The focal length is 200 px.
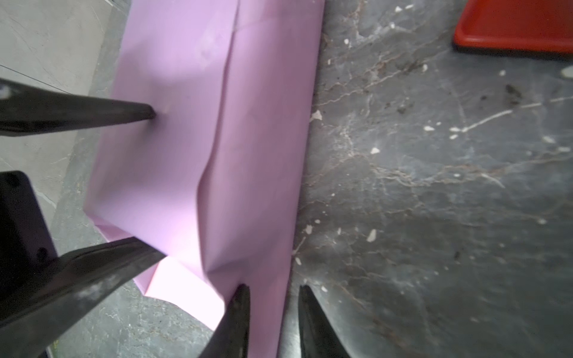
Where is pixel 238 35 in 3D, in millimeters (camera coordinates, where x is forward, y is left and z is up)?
(82, 15, 55)

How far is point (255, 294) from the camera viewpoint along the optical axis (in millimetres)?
102

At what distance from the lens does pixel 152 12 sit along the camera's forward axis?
125 millimetres

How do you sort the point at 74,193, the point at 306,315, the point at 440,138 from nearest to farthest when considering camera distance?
1. the point at 306,315
2. the point at 440,138
3. the point at 74,193

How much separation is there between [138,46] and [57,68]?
0.606m

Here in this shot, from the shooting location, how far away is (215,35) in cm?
8.6

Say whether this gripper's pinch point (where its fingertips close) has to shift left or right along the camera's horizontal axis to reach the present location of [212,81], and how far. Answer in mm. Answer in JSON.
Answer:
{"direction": "left", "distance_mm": 25}

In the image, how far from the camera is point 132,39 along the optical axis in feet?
0.447

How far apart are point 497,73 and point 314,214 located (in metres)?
0.110

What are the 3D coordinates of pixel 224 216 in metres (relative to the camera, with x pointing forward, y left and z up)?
(0.079, 0.020, -0.014)

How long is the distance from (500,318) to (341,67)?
14.4 cm

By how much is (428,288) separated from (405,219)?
0.099 ft

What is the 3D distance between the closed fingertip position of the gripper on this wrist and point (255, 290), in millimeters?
12

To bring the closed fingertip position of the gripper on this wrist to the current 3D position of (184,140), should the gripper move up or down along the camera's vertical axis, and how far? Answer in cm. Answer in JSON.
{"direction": "up", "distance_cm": 6.6}

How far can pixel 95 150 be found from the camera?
1.254 ft

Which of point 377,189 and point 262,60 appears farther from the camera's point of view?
point 377,189

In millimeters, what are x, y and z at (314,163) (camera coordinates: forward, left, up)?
(135, -27, 10)

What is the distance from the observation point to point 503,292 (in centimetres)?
8.2

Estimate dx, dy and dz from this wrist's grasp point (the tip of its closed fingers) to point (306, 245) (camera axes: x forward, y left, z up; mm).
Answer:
(34, -21, 10)

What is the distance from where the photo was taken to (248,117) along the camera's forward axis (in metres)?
0.084

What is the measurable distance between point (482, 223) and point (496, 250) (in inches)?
0.42

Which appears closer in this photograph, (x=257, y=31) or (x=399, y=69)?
(x=257, y=31)

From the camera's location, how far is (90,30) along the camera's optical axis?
537 millimetres

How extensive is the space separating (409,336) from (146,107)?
16.3 cm

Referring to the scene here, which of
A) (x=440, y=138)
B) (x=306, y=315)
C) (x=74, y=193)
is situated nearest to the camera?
(x=306, y=315)

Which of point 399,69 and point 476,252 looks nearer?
point 476,252

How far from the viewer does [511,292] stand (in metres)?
0.080
